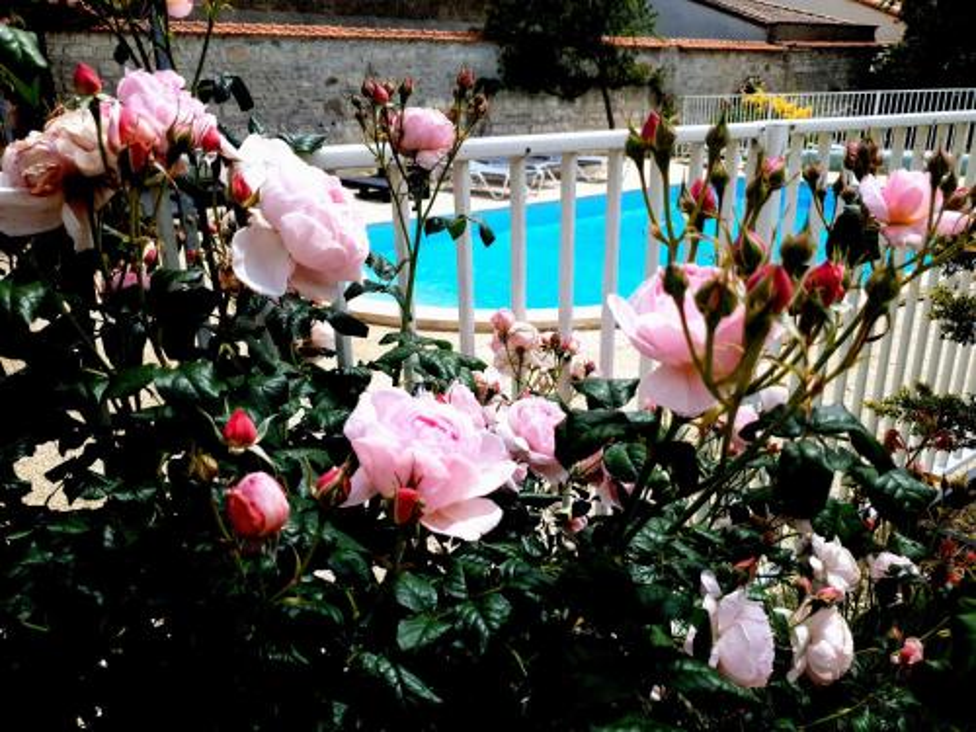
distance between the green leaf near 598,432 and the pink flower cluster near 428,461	10.4 cm
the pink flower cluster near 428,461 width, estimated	10.4 cm
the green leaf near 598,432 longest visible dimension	6.0 cm
